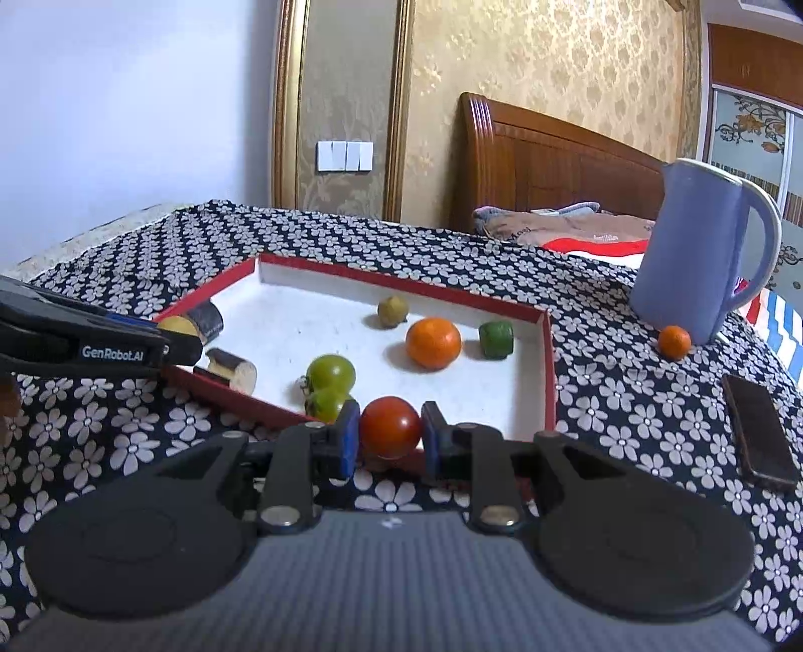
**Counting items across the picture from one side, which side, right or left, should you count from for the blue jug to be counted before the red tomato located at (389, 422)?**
Right

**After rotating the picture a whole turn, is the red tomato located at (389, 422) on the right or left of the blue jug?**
Left

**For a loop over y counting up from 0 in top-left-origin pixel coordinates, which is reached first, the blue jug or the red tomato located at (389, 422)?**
The blue jug

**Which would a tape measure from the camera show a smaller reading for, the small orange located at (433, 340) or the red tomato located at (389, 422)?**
The red tomato

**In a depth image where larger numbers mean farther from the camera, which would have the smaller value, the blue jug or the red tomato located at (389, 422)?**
The red tomato

